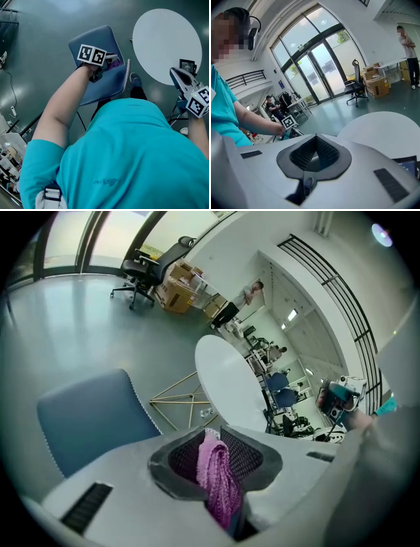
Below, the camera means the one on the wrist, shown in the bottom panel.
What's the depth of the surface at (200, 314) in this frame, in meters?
Approx. 2.186 meters.
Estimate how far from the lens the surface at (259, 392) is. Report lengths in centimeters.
Approx. 51.7 centimeters.
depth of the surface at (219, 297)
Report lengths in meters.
Approx. 2.058 meters.
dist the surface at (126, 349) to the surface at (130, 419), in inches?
Approx. 29.5 inches.
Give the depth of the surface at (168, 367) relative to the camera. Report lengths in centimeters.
Approx. 94.5 centimeters.
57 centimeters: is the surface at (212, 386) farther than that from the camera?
Nope.
